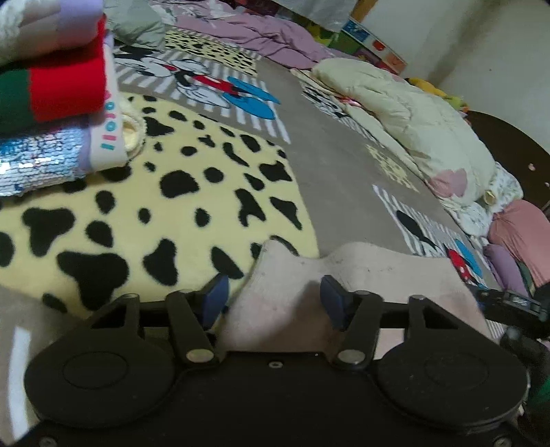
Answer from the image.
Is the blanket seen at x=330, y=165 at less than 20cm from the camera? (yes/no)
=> No.
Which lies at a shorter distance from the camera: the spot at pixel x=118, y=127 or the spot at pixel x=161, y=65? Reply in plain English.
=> Going with the spot at pixel x=118, y=127.
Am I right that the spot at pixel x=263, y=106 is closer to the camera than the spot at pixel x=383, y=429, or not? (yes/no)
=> No.
